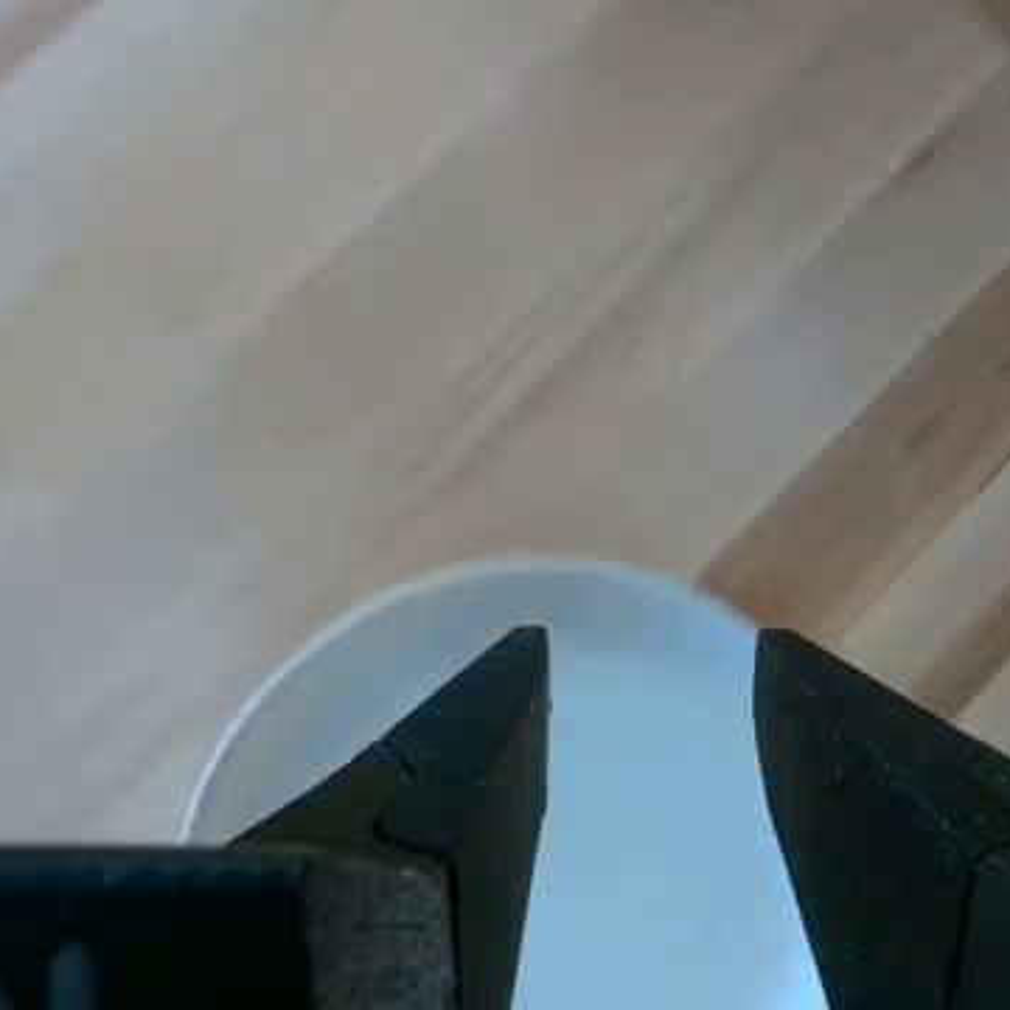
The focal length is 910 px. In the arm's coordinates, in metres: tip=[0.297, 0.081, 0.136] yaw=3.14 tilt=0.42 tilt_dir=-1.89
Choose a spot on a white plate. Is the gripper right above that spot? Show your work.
White plate: pixel (666, 927)
Spot straight below the gripper: (549, 606)
Offset right in the picture ≈ 0.034 m
Offset up in the picture ≈ -0.093 m
Picture right, in the arm's axes = (cos(yaw), sin(yaw)) = (cos(3.14), sin(3.14)) = (-1.000, 0.002)
Picture up, in the arm's axes = (-sin(yaw), cos(yaw)) = (-0.002, -1.000)
Move = offset right * picture right + offset up * picture up = 0.034 * (-1.000, 0.002) + (-0.093) * (-0.002, -1.000) = (-0.034, 0.093) m
Goal = tip + move = (0.297, 0.081) + (-0.034, 0.093) = (0.263, 0.174) m
Distance to move = sqrt((-0.034)^2 + 0.093^2) = 0.099 m
Lined up (within 0.02 m)? 0.099 >= 0.02, so no
